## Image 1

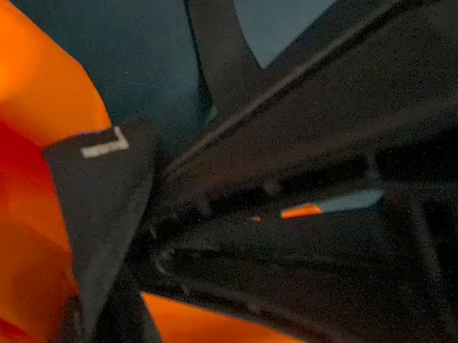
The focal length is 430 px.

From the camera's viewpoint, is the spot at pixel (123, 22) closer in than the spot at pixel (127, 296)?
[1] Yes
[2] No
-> [2] No
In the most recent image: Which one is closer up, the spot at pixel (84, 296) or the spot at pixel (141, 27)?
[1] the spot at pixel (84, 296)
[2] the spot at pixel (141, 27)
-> [1] the spot at pixel (84, 296)
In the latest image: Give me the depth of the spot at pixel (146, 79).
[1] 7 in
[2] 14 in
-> [1] 7 in
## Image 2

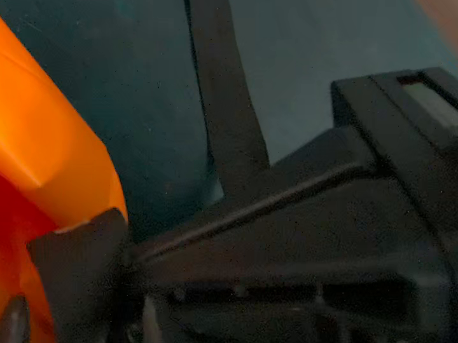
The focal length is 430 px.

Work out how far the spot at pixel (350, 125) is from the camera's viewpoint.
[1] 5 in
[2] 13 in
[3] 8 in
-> [1] 5 in
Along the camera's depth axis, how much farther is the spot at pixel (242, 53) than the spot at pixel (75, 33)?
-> 2 in.
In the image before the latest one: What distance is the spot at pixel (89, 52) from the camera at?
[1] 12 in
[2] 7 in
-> [2] 7 in
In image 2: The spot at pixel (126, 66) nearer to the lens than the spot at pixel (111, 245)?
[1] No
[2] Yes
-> [1] No
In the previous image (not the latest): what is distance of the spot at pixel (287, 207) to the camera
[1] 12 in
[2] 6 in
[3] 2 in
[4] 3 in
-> [4] 3 in
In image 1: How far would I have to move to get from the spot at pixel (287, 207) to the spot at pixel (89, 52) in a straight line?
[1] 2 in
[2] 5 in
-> [2] 5 in
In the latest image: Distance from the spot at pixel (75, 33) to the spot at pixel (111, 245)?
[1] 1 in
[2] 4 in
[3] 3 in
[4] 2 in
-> [2] 4 in
